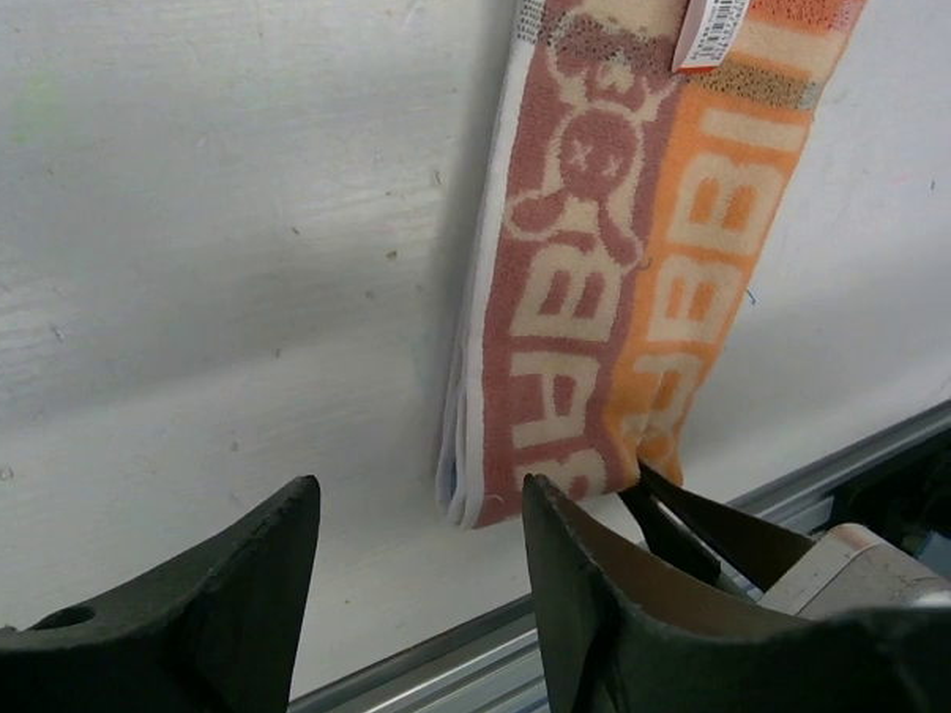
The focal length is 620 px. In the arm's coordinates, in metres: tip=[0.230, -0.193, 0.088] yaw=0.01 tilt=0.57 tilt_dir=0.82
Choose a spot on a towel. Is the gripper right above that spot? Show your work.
Towel: at (633, 191)
Spot straight below the gripper: (338, 360)
Gap right in the image ≈ 0.103 m
Gap up in the image ≈ 0.054 m
Image right, in the arm's axes = (cos(yaw), sin(yaw)) = (cos(0.01), sin(0.01)) = (1.000, 0.010)
Image up, in the arm's axes = (-sin(yaw), cos(yaw)) = (-0.010, 1.000)
Move = gap right * image right + gap up * image up = 0.103 * (1.000, 0.010) + 0.054 * (-0.010, 1.000) = (0.102, 0.055) m
New position = tip + move = (0.230, -0.193) + (0.102, 0.055) = (0.332, -0.138) m
Length of the move = sqrt(0.102^2 + 0.055^2) = 0.116 m
Lined up (within 0.02 m)? 0.116 >= 0.02, so no
